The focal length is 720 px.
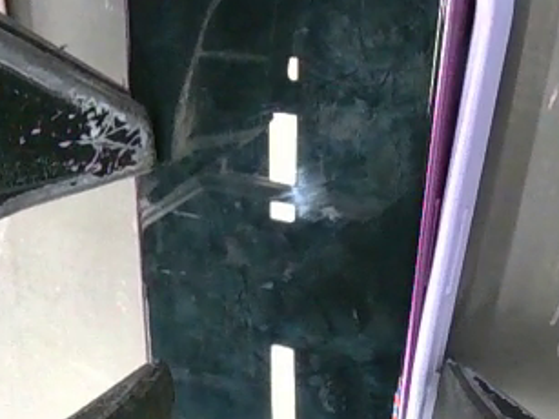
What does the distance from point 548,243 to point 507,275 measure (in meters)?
0.01

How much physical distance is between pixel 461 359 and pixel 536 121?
0.05m

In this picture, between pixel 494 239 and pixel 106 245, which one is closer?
pixel 494 239

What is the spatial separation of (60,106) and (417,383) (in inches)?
3.47

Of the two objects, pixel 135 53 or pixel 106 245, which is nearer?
pixel 135 53

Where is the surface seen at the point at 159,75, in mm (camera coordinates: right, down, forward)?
(-26, -29, 161)

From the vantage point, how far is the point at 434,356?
0.14 meters

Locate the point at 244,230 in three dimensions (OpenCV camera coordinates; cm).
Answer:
(-0.7, 0.5, 15.6)

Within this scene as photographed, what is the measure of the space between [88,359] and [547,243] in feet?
0.51

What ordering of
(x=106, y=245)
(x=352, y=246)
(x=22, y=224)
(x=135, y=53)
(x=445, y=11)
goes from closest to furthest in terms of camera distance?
(x=445, y=11), (x=352, y=246), (x=135, y=53), (x=106, y=245), (x=22, y=224)

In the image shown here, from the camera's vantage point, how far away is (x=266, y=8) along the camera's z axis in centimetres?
14.0

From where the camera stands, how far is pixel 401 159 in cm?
12.9

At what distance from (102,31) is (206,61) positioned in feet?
0.17

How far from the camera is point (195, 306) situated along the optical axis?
6.75 inches

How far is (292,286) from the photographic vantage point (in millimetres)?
152

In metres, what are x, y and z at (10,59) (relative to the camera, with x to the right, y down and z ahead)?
(-0.048, -0.027, 0.134)

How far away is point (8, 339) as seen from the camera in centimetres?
25.6

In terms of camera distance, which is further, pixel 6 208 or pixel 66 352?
pixel 66 352

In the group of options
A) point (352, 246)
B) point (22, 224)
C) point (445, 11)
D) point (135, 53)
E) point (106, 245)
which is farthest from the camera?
point (22, 224)

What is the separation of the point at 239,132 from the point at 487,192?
0.05 m

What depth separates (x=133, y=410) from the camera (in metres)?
0.12

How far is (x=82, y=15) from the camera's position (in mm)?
194

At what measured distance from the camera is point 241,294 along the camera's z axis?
162 mm
